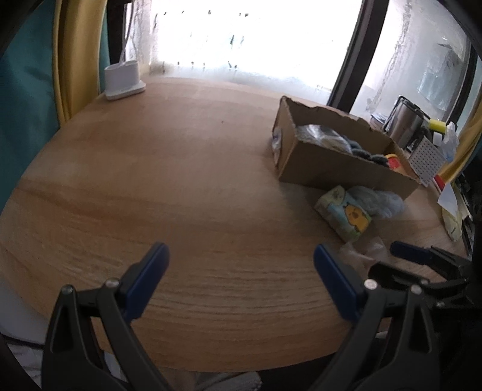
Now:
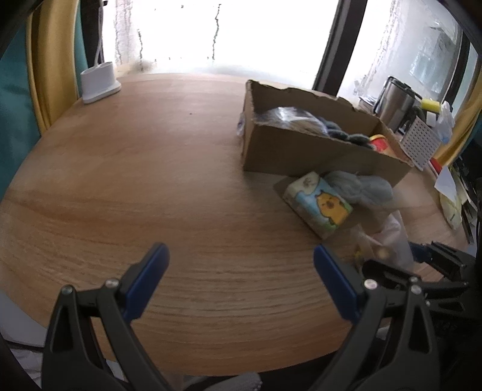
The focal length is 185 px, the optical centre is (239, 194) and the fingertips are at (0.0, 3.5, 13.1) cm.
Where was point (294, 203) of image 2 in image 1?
[325, 212]
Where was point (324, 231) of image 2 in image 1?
[351, 237]
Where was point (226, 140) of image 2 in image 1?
[259, 151]
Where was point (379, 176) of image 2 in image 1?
[393, 191]
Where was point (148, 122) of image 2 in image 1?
[177, 125]
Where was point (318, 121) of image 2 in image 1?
[343, 139]
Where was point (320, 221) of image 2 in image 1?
[347, 229]
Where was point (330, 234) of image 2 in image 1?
[355, 240]
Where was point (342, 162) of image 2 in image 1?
[363, 178]
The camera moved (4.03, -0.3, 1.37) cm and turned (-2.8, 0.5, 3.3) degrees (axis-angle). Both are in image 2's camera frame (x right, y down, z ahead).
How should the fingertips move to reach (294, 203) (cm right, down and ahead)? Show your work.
Match in image 1: (325, 212)
Lens distortion: too large to triangulate
Estimated depth ≈ 18.0 cm
Right of the camera ≈ 5.5 cm
Down from the camera ≈ 0.8 cm
Offset = (right, down, depth) − fingertips = (5.5, 0.8, 18.0) − (0.0, 3.5, 13.1) = (5.5, -2.7, 4.9) cm
Between the fingers? no
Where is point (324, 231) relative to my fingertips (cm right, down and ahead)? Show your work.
Match in image 1: (351, 237)
Lens distortion: too large to triangulate
Estimated depth ≈ 15.9 cm
Right of the camera ≈ 8.1 cm
Down from the camera ≈ 3.5 cm
Offset = (right, down, depth) − fingertips = (8.1, 3.5, 15.9) − (0.0, 3.5, 13.1) = (8.1, 0.0, 2.8) cm
Between the fingers? no
